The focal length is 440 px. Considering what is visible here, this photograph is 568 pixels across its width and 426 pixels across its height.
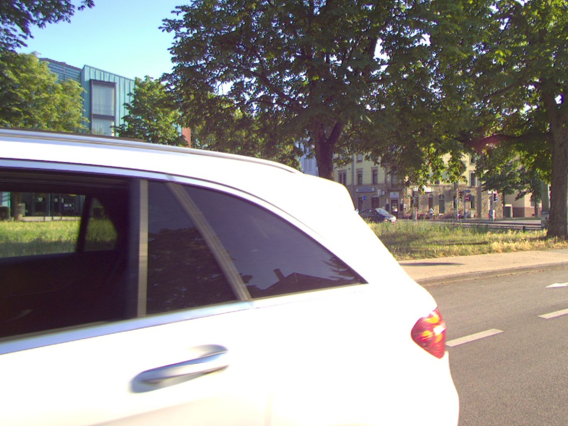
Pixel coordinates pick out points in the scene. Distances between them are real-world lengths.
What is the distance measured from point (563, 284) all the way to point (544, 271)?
1244mm

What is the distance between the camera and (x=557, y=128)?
584 inches

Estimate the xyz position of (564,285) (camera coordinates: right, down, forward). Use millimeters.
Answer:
(4677, 1168, 7216)

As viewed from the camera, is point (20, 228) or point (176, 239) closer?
point (20, 228)

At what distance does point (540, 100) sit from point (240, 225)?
53.5ft

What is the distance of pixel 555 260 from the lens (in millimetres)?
10086

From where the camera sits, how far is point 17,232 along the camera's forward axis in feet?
7.12

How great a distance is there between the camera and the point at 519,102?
16.9 metres

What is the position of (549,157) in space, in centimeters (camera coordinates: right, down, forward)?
(935, -189, 1514)

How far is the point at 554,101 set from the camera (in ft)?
47.6

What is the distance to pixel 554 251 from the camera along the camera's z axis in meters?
11.1

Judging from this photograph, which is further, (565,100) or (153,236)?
(565,100)

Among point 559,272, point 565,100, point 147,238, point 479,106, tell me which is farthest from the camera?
point 479,106

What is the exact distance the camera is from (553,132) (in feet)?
49.0

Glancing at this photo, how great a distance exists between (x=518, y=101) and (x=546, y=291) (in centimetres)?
1264

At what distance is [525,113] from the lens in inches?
696

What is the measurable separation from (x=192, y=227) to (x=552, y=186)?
1595cm

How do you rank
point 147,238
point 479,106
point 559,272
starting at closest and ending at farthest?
point 147,238, point 559,272, point 479,106

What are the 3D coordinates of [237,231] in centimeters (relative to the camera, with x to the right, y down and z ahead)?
(-24, 9, 224)

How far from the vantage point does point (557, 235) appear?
14.6 meters

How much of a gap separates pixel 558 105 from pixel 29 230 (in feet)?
54.1

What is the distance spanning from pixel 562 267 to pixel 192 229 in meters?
9.08

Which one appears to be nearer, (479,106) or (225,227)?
(225,227)
